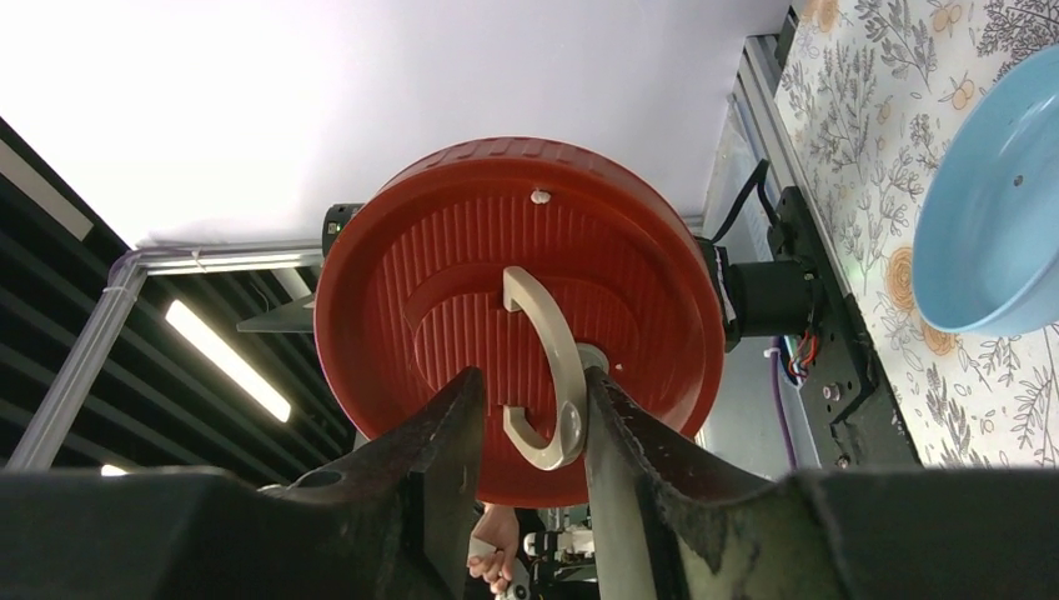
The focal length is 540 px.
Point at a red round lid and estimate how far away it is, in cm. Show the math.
Location: (413, 319)
Edges: (354, 422), (680, 220)
Span in the image = √((680 - 354)² + (422 - 220)²) = 384 px
Physical span ≈ 11.3 cm
Depth = focal length · physical span / span in the image = 540 · 11.3 / 384 = 15.9 cm
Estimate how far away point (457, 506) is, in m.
0.089
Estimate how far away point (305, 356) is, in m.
3.670
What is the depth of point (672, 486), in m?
0.069
